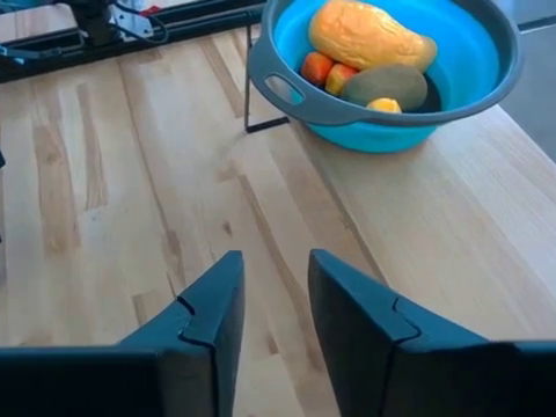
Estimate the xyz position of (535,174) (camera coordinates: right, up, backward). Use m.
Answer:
(0.221, 0.029, -0.341)

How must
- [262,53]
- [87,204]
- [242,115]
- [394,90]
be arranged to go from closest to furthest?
[262,53] → [394,90] → [87,204] → [242,115]

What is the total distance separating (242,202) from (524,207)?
11.50 inches

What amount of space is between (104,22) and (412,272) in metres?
0.570

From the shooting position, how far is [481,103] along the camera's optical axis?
0.264 m

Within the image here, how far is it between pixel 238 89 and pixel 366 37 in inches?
11.29

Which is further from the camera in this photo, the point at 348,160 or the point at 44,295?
the point at 44,295

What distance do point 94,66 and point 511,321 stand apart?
64.0 cm

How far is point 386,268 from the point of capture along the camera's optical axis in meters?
0.288

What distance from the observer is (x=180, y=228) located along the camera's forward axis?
1.491 ft

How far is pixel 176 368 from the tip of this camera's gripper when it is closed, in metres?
0.071

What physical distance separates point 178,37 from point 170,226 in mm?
362

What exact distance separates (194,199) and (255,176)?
0.087 metres

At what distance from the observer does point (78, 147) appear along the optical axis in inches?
19.89

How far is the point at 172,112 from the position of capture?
55.0 cm

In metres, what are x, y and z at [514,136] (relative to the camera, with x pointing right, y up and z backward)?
(0.217, 0.067, -0.363)

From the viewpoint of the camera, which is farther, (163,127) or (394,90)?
(163,127)

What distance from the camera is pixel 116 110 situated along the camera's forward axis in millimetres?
545

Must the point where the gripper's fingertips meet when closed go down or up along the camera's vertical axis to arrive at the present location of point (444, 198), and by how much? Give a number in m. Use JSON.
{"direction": "up", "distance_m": 0.026}

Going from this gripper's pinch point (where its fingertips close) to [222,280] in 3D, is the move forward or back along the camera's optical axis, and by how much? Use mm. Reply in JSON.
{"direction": "back", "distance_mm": 26}

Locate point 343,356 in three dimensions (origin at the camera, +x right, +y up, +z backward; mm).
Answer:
(14, -31, -81)

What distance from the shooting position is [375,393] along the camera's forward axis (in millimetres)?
67

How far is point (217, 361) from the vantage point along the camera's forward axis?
61mm

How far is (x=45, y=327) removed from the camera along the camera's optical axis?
38.3 centimetres

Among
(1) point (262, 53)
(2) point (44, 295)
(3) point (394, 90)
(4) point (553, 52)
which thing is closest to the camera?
(1) point (262, 53)

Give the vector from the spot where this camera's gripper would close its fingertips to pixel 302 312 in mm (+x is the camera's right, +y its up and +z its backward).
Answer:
(24, -95, -305)

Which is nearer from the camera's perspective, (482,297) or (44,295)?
(482,297)
